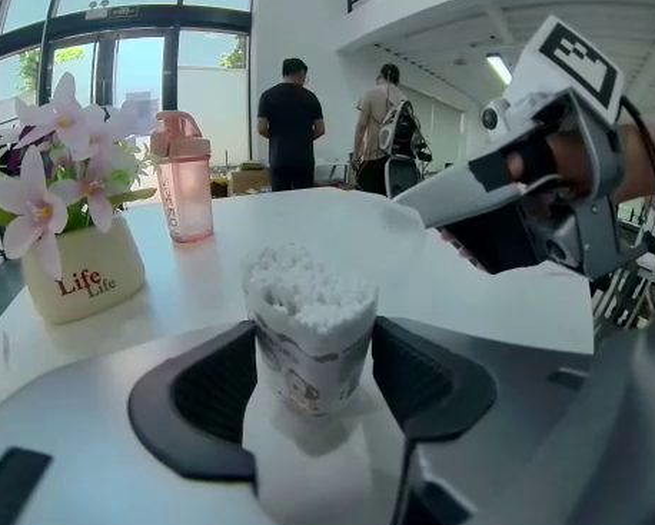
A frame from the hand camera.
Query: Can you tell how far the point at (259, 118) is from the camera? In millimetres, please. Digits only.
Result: 1238
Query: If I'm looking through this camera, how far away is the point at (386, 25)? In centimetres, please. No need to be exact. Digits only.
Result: 138
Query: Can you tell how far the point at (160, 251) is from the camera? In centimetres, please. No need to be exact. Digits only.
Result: 27
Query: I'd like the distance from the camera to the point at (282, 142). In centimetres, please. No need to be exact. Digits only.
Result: 133
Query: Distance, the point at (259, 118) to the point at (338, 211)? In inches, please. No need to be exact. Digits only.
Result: 50
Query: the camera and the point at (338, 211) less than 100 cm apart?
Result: yes
